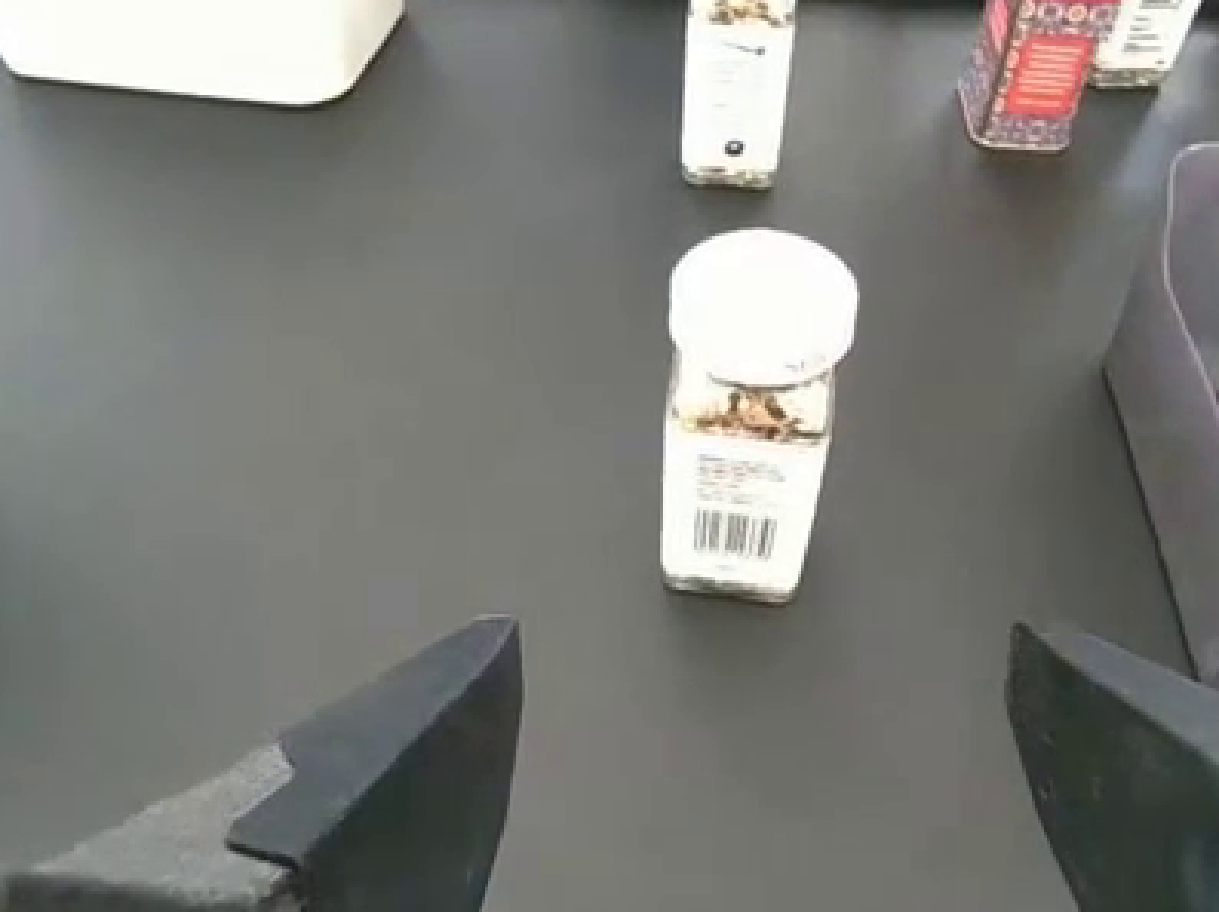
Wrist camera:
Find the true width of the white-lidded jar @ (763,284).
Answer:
roughly 4.1cm
